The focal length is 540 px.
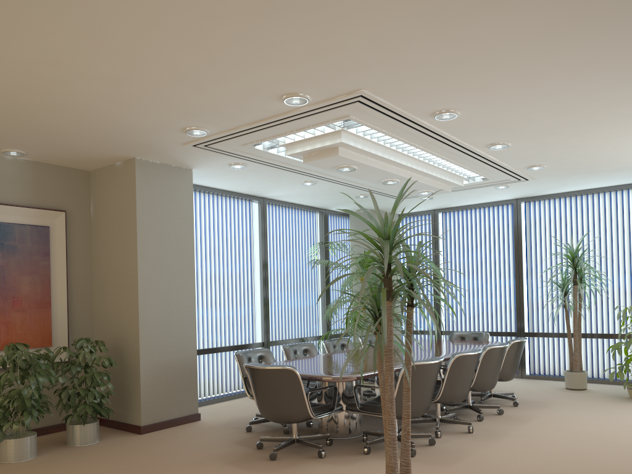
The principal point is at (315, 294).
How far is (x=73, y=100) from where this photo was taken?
4.29m

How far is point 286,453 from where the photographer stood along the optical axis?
5075 millimetres

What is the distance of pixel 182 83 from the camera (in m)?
4.00

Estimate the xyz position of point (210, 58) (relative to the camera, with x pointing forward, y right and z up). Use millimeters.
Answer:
(3611, -702, 1566)

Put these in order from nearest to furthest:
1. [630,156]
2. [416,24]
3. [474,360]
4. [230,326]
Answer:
[416,24] < [474,360] < [630,156] < [230,326]

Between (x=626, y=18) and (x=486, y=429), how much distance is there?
157 inches

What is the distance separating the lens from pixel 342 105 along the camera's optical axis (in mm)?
4534

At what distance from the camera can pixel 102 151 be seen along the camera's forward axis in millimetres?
5730

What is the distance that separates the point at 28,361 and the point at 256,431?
2382 mm

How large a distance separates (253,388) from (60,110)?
9.49ft

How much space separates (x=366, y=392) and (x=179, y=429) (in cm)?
261

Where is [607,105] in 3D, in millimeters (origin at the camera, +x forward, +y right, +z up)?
(4703, 2520, 1639)

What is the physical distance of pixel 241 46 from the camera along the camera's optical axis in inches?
136

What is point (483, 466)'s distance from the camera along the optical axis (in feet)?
14.8

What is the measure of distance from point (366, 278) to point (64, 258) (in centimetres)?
476

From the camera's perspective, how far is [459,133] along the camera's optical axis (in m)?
5.42

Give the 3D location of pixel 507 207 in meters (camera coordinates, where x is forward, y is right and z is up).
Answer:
(9.46, 3.33, 1.52)

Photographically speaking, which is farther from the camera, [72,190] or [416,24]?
[72,190]

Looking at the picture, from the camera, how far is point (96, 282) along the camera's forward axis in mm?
6487

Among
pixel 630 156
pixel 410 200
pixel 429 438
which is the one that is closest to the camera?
pixel 429 438

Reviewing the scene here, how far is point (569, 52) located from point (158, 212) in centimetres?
438

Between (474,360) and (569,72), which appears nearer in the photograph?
(569,72)

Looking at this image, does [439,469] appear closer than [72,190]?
Yes
